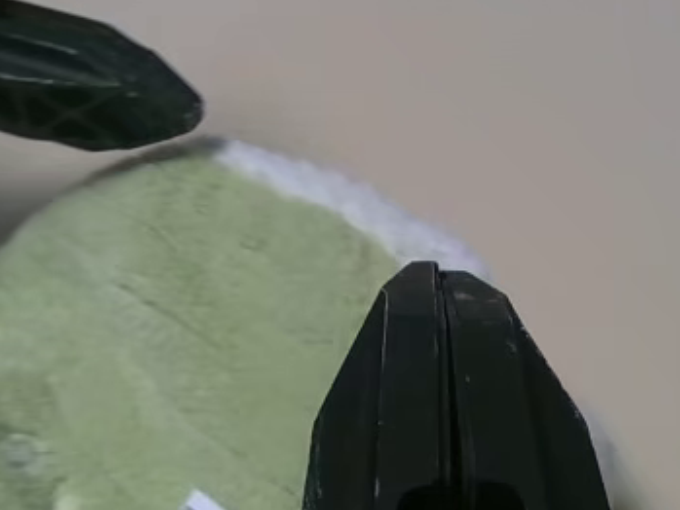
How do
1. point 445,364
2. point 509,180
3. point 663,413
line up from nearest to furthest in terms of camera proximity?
point 445,364 → point 663,413 → point 509,180

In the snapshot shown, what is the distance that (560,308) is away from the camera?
0.206 m

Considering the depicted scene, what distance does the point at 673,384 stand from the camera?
18.4 centimetres

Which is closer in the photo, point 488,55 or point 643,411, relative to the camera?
point 643,411

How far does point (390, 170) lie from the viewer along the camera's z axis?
0.262 meters

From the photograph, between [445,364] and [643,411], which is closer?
[445,364]

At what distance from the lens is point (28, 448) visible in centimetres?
16.9

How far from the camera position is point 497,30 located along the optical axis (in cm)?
34.0

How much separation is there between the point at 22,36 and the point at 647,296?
0.599 ft

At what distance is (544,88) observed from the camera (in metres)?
0.297

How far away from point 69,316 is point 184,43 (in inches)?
7.83

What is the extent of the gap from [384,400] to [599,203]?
17.2cm

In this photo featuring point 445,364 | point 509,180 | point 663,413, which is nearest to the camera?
point 445,364

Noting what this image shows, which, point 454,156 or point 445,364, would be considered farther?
point 454,156

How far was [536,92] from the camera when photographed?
0.296m

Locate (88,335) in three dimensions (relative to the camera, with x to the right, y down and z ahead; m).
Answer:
(-0.061, 0.020, 0.187)

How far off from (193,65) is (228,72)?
2.0cm

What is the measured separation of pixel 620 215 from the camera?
0.767 ft

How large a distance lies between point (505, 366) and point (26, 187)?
8.71 inches

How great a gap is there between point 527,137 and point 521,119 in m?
0.011

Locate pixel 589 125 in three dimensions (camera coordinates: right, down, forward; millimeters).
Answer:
(91, -47, 274)

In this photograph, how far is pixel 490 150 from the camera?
267 mm

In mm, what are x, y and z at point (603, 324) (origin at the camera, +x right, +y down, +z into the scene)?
(70, 18, 201)
